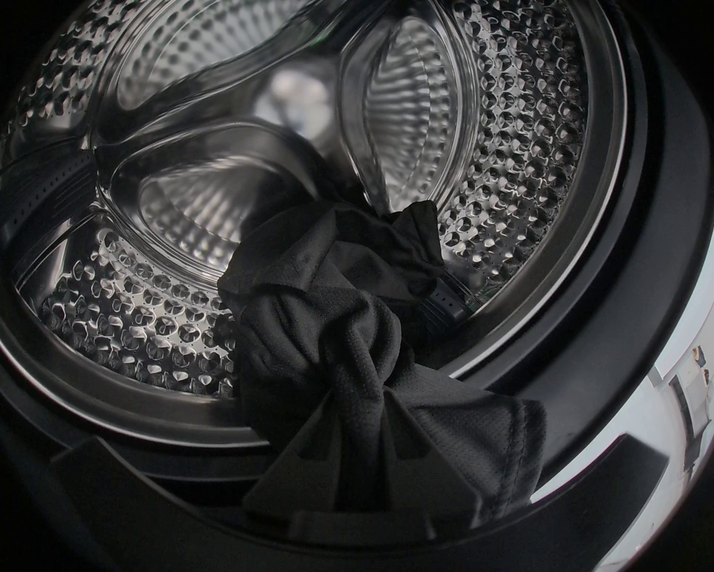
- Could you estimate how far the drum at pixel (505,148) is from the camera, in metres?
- 0.187 m
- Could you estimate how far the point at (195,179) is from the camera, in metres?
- 0.163 m
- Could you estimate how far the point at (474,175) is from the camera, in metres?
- 0.237 m
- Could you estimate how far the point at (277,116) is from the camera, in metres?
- 0.144 m
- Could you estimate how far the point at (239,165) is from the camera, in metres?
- 0.172 m
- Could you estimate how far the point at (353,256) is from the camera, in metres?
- 0.124 m
